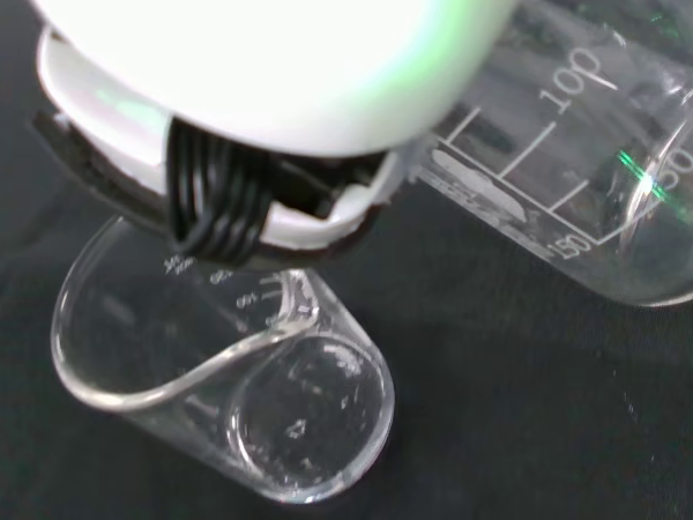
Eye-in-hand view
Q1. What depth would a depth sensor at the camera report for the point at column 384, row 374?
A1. 0.256 m

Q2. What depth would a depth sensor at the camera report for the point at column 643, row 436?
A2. 0.215 m

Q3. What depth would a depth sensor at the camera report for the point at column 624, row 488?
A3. 0.210 m

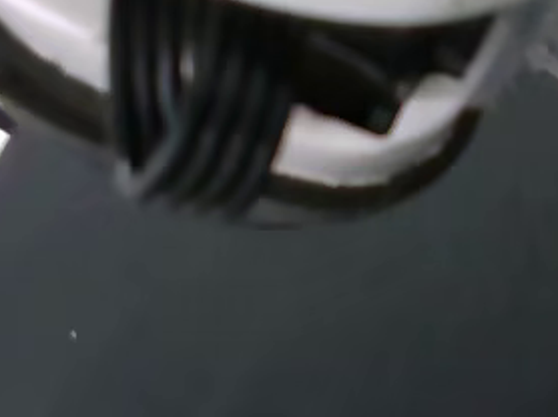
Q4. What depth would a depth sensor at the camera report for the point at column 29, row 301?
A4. 0.503 m

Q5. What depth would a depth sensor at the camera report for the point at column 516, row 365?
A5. 0.248 m

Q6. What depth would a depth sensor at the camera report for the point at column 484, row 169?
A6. 0.297 m

